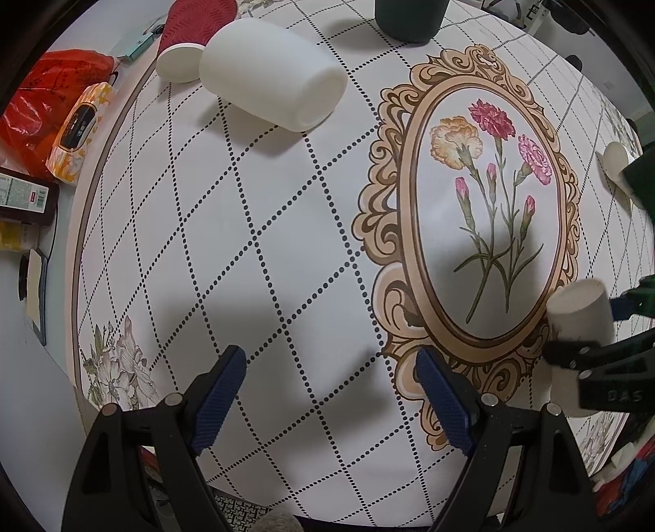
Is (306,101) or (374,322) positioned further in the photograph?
(374,322)

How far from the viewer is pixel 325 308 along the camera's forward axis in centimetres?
16.2

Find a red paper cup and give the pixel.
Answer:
(192, 39)

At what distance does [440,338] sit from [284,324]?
0.347ft

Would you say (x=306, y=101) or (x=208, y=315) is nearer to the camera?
(x=306, y=101)

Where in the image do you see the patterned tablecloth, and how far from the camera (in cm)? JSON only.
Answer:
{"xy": [286, 245], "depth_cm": 16.4}

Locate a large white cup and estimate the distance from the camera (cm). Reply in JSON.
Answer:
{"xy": [272, 75], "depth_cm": 10.8}

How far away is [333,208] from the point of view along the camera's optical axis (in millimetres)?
162

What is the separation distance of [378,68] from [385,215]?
0.463ft

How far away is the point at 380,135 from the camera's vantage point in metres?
0.160

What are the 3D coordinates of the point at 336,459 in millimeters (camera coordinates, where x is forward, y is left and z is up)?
(159, -5, -142)

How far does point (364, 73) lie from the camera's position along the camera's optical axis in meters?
0.160

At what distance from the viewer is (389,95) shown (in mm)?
158

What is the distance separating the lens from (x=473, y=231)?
155 millimetres

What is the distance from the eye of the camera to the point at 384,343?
15.9 cm

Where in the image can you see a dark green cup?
(409, 18)

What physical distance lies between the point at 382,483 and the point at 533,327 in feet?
0.585

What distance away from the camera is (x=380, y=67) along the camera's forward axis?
159mm

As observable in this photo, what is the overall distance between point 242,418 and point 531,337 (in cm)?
23.8

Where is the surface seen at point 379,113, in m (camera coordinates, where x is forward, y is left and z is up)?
(0.159, -0.038, 0.125)
